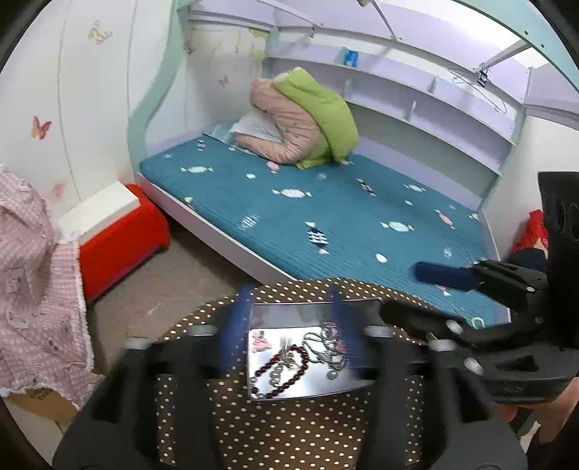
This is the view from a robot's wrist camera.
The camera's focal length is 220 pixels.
So which is further, the pink bunny charm @ x=260, y=343 or the silver tray @ x=314, y=387? Format: JSON

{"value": "pink bunny charm"}

So which is further, point x=196, y=158 or point x=380, y=127? Format: JSON

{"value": "point x=380, y=127"}

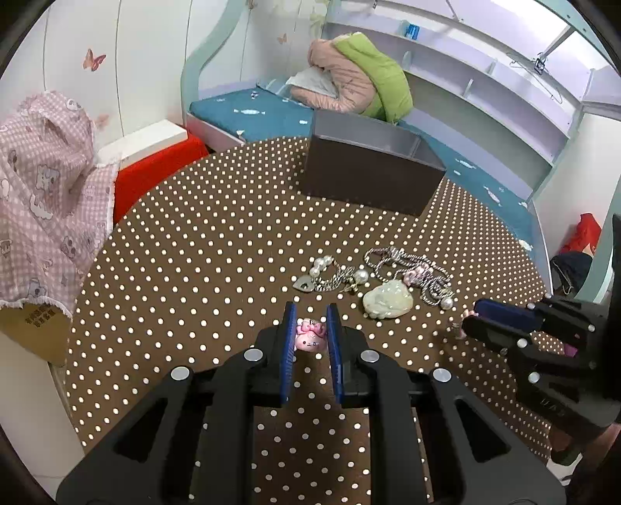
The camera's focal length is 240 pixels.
So which is further, the blue bed @ x=264, y=113 or the heart tag @ x=303, y=283? Format: JSON

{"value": "blue bed"}

So which is further, the bow @ x=309, y=337 or the brown polka-dot table @ x=193, y=241? Format: JSON

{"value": "brown polka-dot table"}

